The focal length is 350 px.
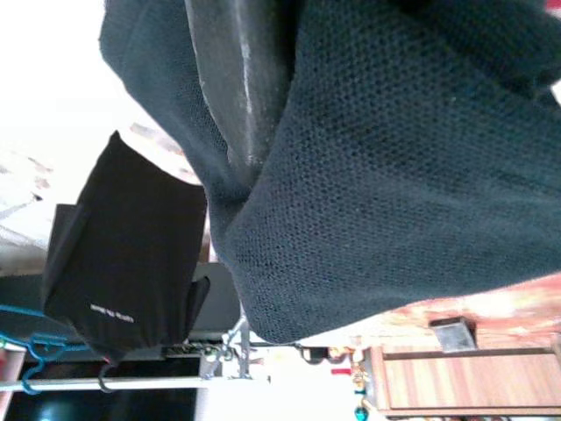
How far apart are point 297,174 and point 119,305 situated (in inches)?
38.30

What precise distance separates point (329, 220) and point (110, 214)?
3.244 feet

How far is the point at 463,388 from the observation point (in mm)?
1165

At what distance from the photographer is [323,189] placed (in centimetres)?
7.3

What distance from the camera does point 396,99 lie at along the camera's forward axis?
6.5 centimetres

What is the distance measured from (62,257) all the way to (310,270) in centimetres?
96.1

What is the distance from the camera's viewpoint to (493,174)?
7.0 cm

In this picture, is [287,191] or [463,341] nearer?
[287,191]

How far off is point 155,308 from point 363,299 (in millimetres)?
987

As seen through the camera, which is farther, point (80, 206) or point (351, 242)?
point (80, 206)

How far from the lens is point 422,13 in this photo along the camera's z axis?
6.2 centimetres

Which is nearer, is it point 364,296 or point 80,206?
point 364,296

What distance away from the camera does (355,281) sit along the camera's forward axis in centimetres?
7.2

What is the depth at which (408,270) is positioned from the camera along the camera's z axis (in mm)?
73

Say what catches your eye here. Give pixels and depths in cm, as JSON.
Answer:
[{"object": "dark knit cloth", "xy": [394, 175], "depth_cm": 7.1}]

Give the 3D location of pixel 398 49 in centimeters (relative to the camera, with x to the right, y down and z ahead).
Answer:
(2.1, -2.9, 6.1)

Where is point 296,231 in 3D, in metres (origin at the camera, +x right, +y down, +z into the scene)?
(0.003, 0.003, 0.069)

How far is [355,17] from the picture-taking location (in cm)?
6.1
